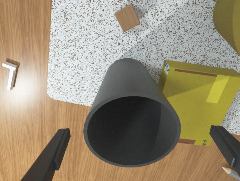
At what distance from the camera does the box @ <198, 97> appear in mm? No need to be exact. 228
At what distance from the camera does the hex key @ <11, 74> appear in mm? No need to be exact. 232
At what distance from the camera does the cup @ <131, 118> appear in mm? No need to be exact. 218
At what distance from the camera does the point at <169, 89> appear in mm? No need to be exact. 223
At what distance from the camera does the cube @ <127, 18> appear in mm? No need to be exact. 189
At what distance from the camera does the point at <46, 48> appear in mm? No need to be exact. 224
